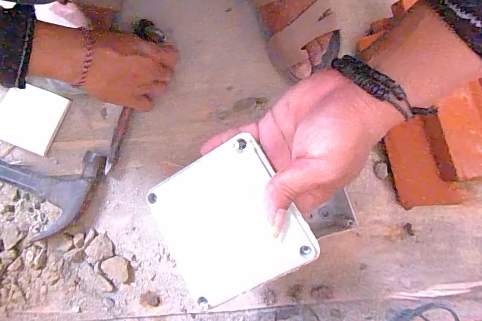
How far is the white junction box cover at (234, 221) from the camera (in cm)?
23.9
